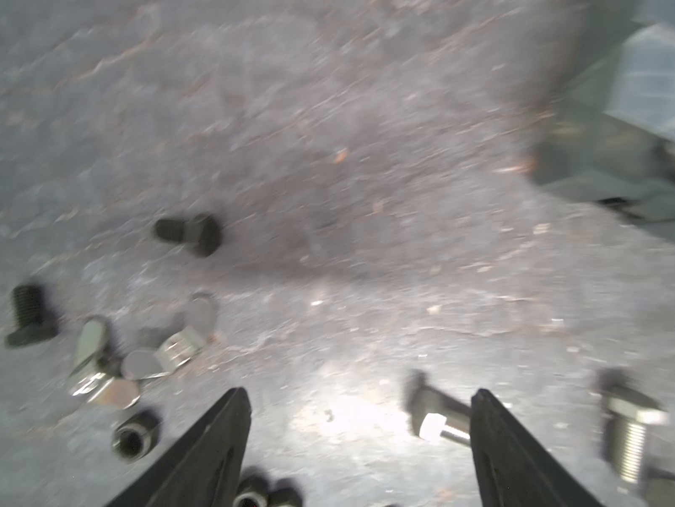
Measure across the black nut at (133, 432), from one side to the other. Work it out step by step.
Real size ≈ 2.1 cm
Edges: (123, 422), (150, 449)
Apparent size = sqrt((150 - 123)^2 + (449 - 422)^2) = 38 px
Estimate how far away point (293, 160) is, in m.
0.184
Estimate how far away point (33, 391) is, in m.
0.175
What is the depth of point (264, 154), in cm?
18.3
